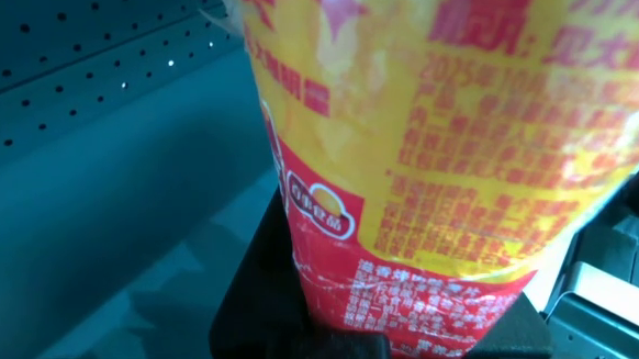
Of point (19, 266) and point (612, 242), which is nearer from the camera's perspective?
point (19, 266)

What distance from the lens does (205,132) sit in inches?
12.97

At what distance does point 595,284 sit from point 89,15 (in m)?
0.55

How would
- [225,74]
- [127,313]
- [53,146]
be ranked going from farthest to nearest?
1. [225,74]
2. [53,146]
3. [127,313]

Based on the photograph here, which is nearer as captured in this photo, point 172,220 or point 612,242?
point 172,220

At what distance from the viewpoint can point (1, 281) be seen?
0.23 m

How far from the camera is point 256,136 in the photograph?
1.106 feet

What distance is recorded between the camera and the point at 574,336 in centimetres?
37.3

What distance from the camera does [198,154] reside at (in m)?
0.31

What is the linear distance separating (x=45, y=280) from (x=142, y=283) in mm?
58

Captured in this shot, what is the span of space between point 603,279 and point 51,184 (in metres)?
0.54

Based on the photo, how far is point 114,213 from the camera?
0.27 meters

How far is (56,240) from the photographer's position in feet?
0.82

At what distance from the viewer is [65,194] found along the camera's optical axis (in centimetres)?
27.1

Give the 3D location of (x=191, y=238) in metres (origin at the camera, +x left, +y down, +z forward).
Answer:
(0.094, 0.044, 0.267)

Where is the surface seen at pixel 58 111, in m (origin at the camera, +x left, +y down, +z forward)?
(0.210, -0.055, 0.294)

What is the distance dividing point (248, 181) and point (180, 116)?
0.315 ft

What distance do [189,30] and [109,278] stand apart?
237 mm

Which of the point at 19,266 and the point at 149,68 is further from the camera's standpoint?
the point at 149,68

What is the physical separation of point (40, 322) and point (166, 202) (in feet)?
0.34

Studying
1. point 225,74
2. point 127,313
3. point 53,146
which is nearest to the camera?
point 127,313

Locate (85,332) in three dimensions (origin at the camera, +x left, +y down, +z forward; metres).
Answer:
(0.140, 0.091, 0.216)

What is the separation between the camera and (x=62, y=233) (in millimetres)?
252
